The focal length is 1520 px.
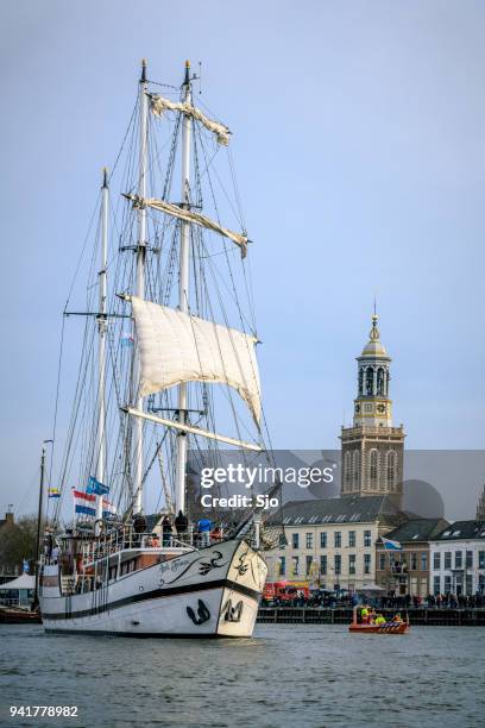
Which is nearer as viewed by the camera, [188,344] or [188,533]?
[188,533]

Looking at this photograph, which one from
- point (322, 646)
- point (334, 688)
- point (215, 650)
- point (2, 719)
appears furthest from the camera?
point (322, 646)

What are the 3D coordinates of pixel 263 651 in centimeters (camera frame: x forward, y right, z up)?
(5772, 79, -1090)

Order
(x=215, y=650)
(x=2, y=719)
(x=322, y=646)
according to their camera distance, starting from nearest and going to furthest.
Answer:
(x=2, y=719) < (x=215, y=650) < (x=322, y=646)

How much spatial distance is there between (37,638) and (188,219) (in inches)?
831

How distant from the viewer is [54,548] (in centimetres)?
7556

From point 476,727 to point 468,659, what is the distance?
2427cm

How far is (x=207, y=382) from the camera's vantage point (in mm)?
74562

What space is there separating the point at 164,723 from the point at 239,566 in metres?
22.9

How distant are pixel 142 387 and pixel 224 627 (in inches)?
674

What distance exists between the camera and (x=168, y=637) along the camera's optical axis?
58.3 meters

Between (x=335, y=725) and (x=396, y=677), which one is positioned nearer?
(x=335, y=725)

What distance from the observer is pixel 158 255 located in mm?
77438

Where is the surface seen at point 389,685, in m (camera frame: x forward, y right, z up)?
(45.78, 4.42, -9.68)

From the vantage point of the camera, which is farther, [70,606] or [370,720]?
[70,606]

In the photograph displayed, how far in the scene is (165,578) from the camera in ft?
190

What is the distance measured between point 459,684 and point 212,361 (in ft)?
101

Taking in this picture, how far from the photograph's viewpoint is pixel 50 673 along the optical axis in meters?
46.3

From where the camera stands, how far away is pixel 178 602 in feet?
190

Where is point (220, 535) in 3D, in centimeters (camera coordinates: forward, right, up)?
(6128, -89, -692)

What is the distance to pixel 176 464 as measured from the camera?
6969 cm

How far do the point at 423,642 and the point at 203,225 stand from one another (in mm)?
22957

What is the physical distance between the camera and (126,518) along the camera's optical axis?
229 ft
